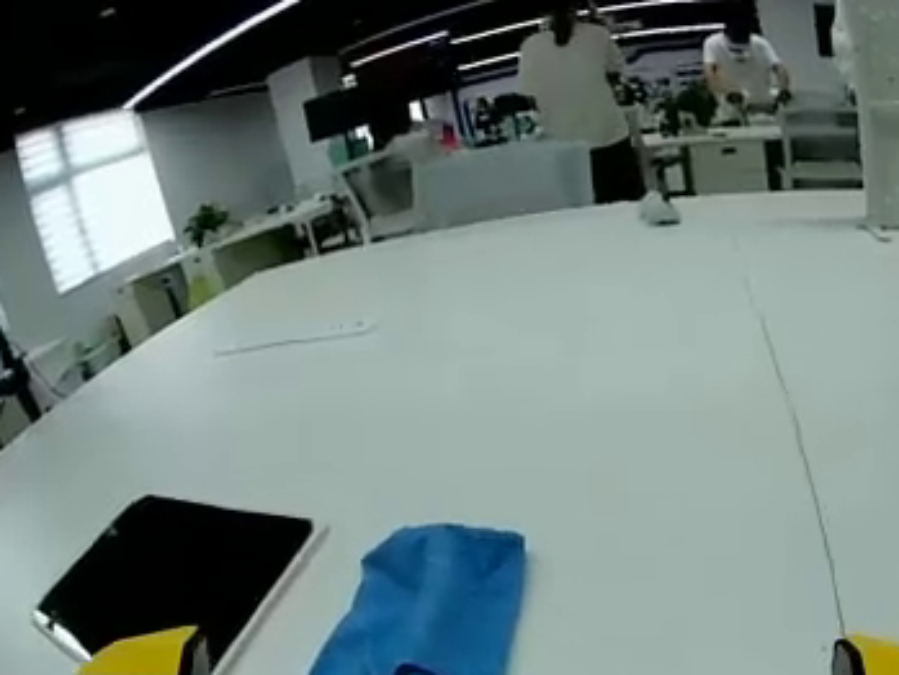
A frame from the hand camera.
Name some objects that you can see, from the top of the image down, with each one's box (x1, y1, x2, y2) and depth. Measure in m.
- green potted plant: [672, 80, 719, 129], 2.720 m
- computer monitor: [304, 88, 368, 142], 3.591 m
- white desk: [644, 124, 783, 196], 2.463 m
- white partition panel: [412, 139, 595, 229], 1.219 m
- gray office chair: [335, 160, 417, 242], 2.290 m
- white desk: [206, 193, 340, 252], 3.816 m
- green potted plant: [185, 204, 229, 247], 4.199 m
- black tablet: [33, 495, 317, 665], 0.322 m

